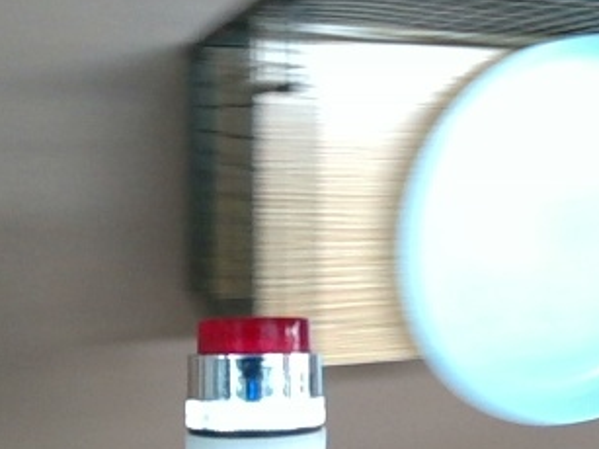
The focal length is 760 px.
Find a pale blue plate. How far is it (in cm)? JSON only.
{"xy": [580, 202], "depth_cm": 35.7}
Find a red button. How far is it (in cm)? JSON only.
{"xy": [219, 334], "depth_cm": 15.4}
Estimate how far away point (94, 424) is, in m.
0.49
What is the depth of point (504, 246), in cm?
35.1
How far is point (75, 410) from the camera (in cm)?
48.7
